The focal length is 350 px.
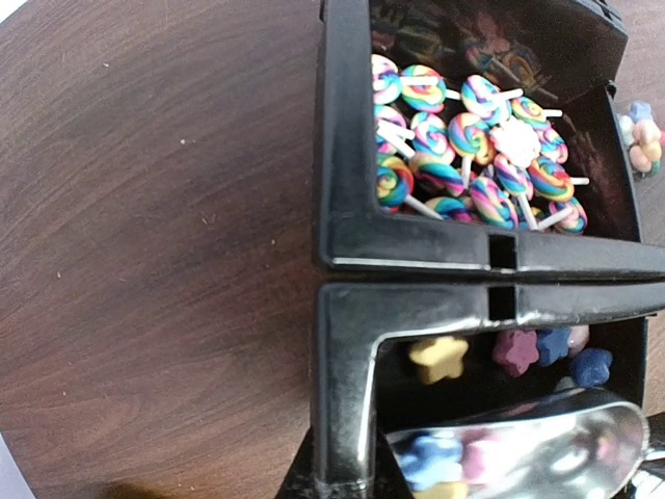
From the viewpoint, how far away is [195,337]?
196 mm

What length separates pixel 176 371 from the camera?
19.4 centimetres

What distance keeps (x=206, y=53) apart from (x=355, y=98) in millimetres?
210

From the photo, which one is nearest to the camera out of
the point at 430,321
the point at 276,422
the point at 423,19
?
the point at 430,321

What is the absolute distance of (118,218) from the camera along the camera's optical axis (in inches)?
7.76

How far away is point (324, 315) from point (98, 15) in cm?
34.3

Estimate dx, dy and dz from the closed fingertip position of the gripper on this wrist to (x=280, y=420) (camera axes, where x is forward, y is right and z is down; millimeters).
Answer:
(103, -38, 45)

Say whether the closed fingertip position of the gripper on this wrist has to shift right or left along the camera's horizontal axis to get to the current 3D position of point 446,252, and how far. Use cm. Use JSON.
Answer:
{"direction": "right", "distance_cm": 1.7}

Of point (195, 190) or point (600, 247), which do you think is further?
point (195, 190)

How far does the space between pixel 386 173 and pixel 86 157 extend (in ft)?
0.700

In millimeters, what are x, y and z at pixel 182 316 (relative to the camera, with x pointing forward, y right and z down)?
(196, -97, 34)

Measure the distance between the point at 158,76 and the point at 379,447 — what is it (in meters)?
0.259

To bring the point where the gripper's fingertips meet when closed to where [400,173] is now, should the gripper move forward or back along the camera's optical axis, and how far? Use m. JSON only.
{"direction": "forward", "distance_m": 0.043}

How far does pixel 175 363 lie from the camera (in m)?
0.194

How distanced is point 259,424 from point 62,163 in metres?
0.233

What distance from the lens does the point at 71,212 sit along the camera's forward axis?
195mm

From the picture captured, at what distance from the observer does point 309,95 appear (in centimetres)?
20.8

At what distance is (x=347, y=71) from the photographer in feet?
0.203

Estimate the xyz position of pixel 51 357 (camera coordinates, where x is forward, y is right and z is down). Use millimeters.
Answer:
(188, -212, 71)

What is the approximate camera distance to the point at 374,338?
2.15 inches

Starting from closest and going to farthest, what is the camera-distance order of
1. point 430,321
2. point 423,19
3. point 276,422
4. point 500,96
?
point 430,321, point 423,19, point 500,96, point 276,422

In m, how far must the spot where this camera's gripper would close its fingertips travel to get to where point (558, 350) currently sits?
0.110

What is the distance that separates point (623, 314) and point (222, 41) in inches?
10.64

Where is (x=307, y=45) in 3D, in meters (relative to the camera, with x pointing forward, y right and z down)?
(0.210, -0.023, -0.148)

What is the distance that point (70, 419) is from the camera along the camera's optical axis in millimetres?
186

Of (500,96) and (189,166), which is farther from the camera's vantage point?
(189,166)

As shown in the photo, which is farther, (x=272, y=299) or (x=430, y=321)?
(x=272, y=299)
